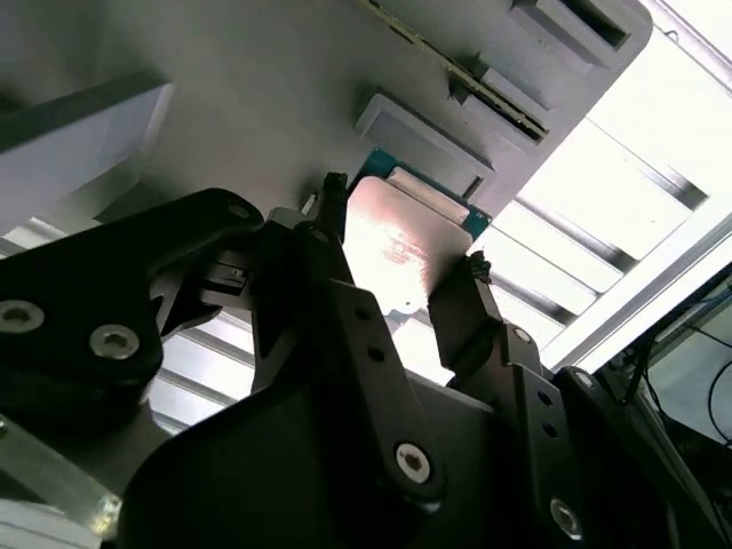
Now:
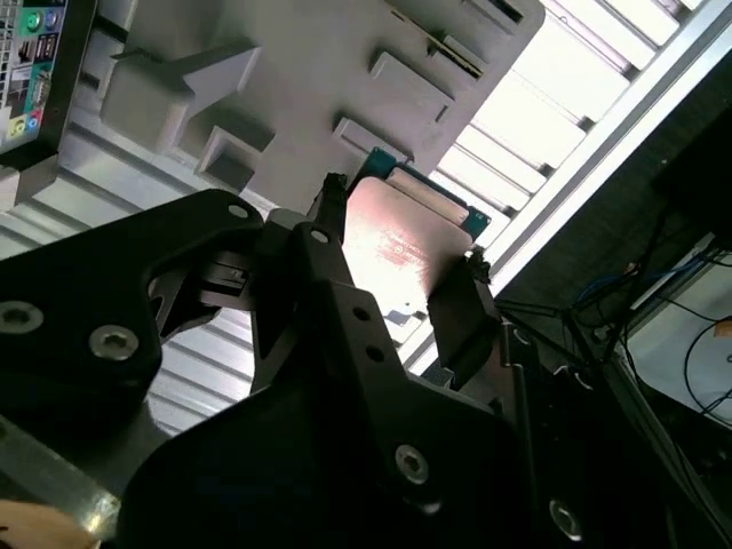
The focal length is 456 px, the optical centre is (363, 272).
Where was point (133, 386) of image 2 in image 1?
on the gripper
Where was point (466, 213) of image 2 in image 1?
moved
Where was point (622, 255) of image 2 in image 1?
hidden
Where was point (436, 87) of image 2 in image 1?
[461, 147]
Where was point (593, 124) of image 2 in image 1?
[701, 196]
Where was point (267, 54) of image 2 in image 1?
[186, 94]
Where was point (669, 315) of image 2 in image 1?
[694, 343]
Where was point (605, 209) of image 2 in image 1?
hidden
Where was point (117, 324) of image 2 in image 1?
on the gripper
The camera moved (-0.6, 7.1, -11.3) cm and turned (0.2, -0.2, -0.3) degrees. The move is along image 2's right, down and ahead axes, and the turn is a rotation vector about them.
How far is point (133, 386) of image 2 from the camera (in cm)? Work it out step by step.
In image 1: it moves with the camera, so can't triangulate
Depth: about 6.1 cm
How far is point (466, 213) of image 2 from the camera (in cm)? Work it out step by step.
In image 1: it moved, so can't triangulate
Depth: about 14.2 cm
